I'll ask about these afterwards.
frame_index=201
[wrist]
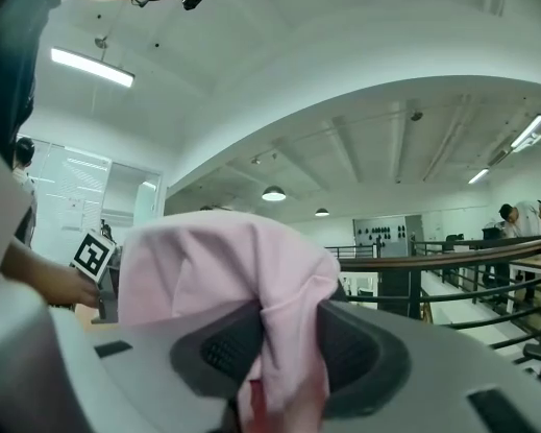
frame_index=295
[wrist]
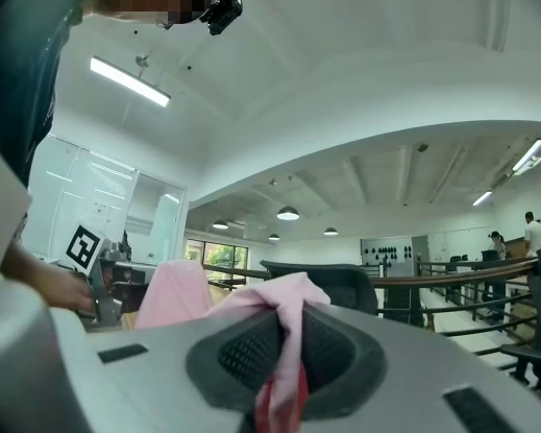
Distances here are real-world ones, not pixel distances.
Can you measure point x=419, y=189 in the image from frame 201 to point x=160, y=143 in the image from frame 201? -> 8.97 metres.
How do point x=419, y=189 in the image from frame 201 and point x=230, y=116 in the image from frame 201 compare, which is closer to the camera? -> Point x=230, y=116 in the image from frame 201.
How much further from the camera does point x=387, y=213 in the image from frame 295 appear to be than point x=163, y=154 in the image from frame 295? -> 3.15 metres.
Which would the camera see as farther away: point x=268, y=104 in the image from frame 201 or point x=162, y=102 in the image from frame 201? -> Point x=162, y=102 in the image from frame 201.
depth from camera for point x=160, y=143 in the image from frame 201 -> 2.76 metres.
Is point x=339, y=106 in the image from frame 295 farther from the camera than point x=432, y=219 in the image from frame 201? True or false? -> False.
